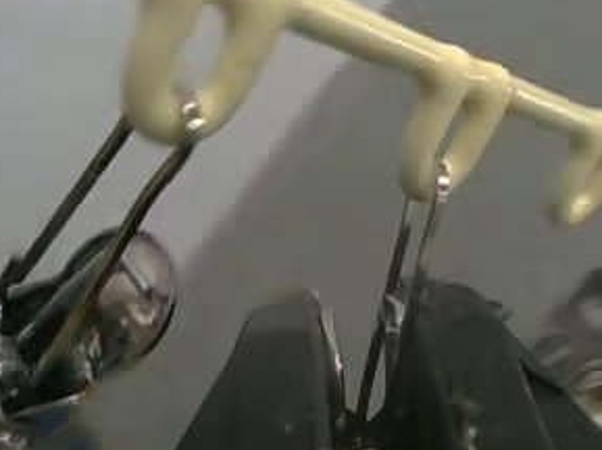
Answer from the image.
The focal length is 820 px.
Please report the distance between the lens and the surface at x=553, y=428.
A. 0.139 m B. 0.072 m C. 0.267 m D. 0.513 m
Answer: B
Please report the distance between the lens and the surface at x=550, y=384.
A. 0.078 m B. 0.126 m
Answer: A
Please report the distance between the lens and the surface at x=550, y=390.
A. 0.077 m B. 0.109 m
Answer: A
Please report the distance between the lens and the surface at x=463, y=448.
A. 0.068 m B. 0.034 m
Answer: A
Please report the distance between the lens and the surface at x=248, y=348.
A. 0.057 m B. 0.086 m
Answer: B
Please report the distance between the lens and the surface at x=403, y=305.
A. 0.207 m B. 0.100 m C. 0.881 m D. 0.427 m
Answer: B
